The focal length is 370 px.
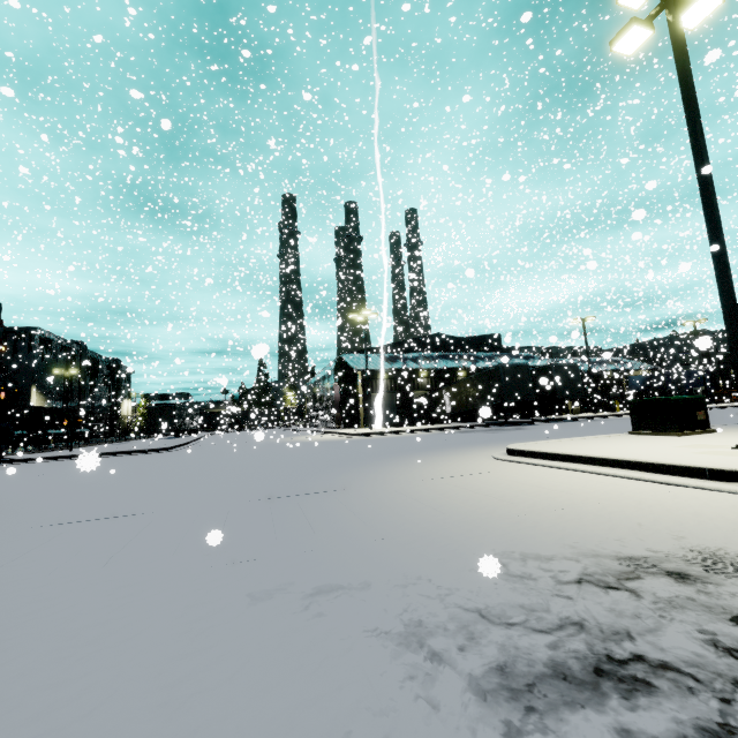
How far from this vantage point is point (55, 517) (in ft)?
19.9

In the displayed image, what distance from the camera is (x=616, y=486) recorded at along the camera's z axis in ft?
19.0

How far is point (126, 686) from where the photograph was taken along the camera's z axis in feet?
6.23

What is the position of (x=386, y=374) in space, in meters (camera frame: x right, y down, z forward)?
(2.00, 0.58, 41.19)

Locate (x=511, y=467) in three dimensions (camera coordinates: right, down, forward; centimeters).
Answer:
(319, 221, 826)

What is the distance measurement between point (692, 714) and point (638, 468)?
19.7ft

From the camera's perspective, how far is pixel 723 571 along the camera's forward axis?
108 inches

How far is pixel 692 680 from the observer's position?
1709 millimetres

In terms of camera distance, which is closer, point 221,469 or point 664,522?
point 664,522

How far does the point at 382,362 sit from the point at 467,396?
375 inches

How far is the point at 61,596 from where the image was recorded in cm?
303

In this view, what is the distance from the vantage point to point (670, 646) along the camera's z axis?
1.96 metres

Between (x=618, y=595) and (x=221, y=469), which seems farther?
(x=221, y=469)

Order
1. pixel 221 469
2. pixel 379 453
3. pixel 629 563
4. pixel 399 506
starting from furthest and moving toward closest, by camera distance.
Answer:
pixel 379 453 > pixel 221 469 > pixel 399 506 > pixel 629 563

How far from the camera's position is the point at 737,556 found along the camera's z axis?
117 inches

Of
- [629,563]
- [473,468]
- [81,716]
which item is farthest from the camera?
[473,468]

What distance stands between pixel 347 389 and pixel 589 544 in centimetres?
3628

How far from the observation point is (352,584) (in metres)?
2.93

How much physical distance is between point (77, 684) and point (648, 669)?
2.91 m

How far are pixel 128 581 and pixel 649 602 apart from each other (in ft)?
13.2

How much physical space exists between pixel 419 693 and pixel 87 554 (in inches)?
162

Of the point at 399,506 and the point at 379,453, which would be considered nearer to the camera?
the point at 399,506

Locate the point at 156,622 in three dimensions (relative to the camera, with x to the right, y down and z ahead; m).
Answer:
(-1.45, 1.73, 2.52)
